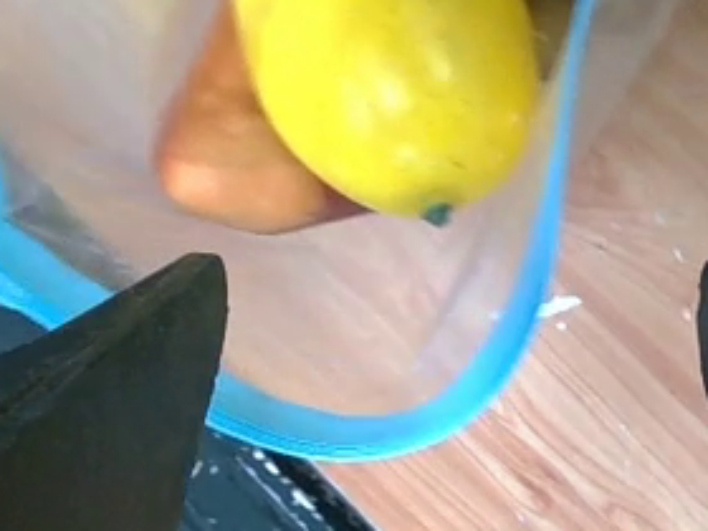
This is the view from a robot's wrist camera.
Comparing the spot at pixel (436, 286) with the spot at pixel (259, 16), the object at greater depth is the spot at pixel (436, 286).
The real-world distance between the spot at pixel (302, 441) and the spot at pixel (259, 16) is approximately 89 mm.
The additional distance from the camera to the spot at pixel (372, 135), beyond the spot at pixel (201, 266), is 51 mm.
From the camera's viewpoint, the farther of the spot at pixel (345, 46) and the spot at pixel (484, 297) is the spot at pixel (484, 297).
A string stretched from the spot at pixel (345, 46) to the spot at pixel (436, 286) would measure 189 mm.
The spot at pixel (302, 441) sits 206 mm from the camera.
The Euclidean distance from the spot at pixel (372, 135) to the spot at pixel (201, 266) measures 63 mm.
